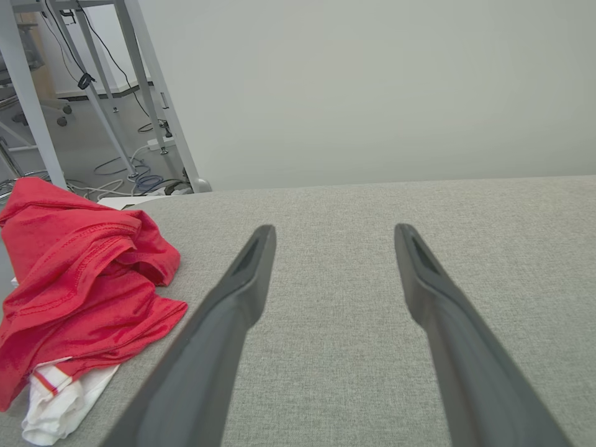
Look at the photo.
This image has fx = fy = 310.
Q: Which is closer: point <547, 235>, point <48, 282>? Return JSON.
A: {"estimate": "point <48, 282>"}
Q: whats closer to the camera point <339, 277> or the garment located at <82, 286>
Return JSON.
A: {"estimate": "garment located at <82, 286>"}
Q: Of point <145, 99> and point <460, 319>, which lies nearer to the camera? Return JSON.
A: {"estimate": "point <460, 319>"}
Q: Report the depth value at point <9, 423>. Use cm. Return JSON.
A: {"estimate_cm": 24.3}
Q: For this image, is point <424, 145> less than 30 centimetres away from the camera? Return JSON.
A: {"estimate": false}
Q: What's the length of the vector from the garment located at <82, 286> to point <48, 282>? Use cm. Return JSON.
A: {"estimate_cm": 3.0}
